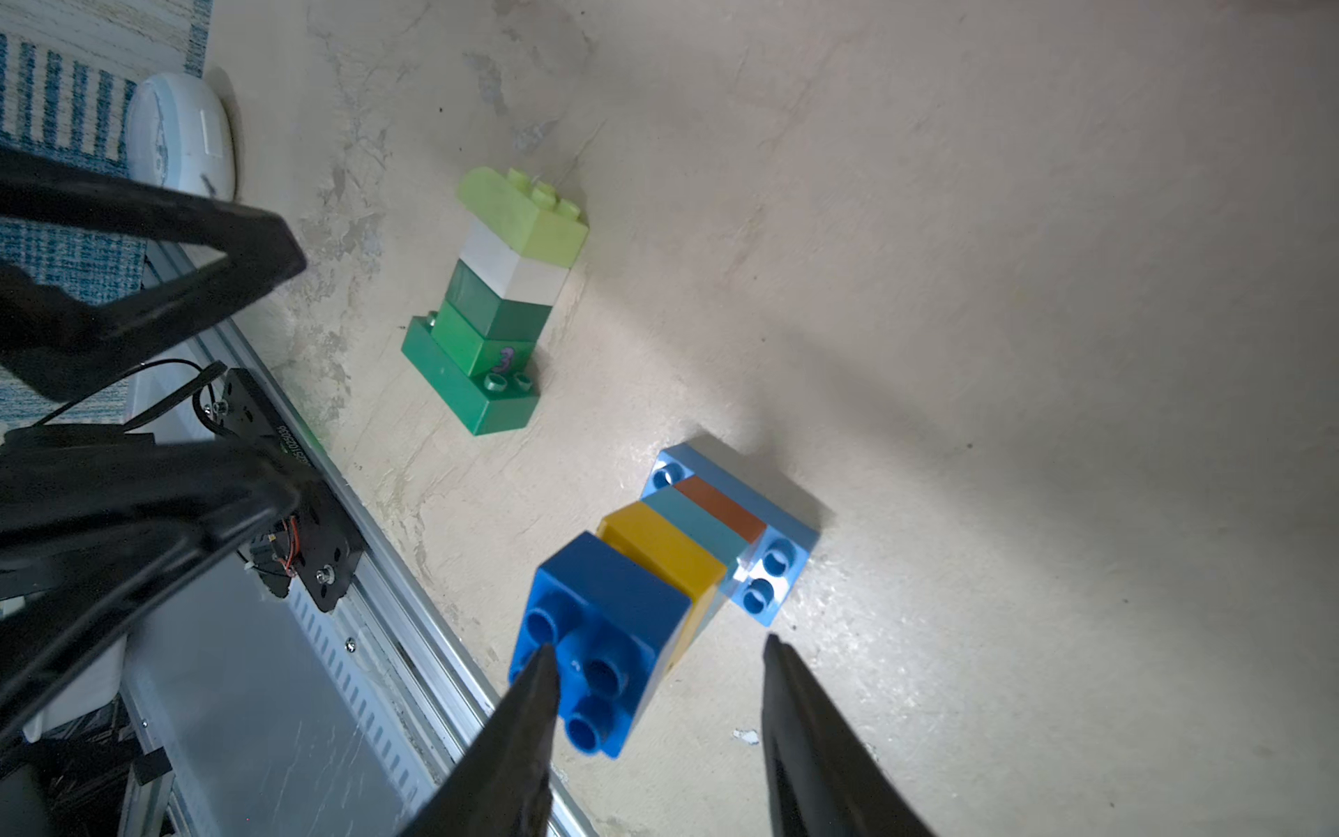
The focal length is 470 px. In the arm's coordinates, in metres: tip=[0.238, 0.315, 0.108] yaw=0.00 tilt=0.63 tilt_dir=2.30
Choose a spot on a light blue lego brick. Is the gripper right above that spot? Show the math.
Light blue lego brick: pixel (769, 577)
Going straight down, the gripper lands at: (665, 682)
Gap right in the picture ≈ 0.003 m
Gap up in the picture ≈ -0.002 m
Picture right, in the arm's axes = (cos(yaw), sin(yaw)) = (cos(0.00), sin(0.00)) = (1.000, 0.000)
Picture up, in the arm's axes = (-sin(yaw), cos(yaw)) = (0.000, 1.000)
Move = gap right · picture right + gap up · picture up = 0.003 · (1.000, 0.000) + (-0.002) · (0.000, 1.000) = (0.003, -0.002) m
Goal = tip + move = (0.238, 0.315) + (0.003, -0.002) = (0.241, 0.313) m
Length of the move = √(0.003² + (-0.002)²) = 0.004 m
Lined up (within 0.02 m)? 0.004 < 0.02, so yes
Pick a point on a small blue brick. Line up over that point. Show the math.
Small blue brick: pixel (602, 608)
Going straight down, the gripper lands at: (665, 682)
Gap right in the picture ≈ -0.012 m
Gap up in the picture ≈ 0.014 m
Picture right, in the arm's axes = (cos(yaw), sin(yaw)) = (cos(0.00), sin(0.00)) = (1.000, 0.000)
Picture up, in the arm's axes = (-sin(yaw), cos(yaw)) = (0.000, 1.000)
Move = gap right · picture right + gap up · picture up = -0.012 · (1.000, 0.000) + 0.014 · (0.000, 1.000) = (-0.012, 0.014) m
Goal = tip + move = (0.238, 0.315) + (-0.012, 0.014) = (0.226, 0.329) m
Length of the move = √((-0.012)² + 0.014²) = 0.018 m
Already lined up (within 0.02 m)? 0.018 < 0.02, so yes
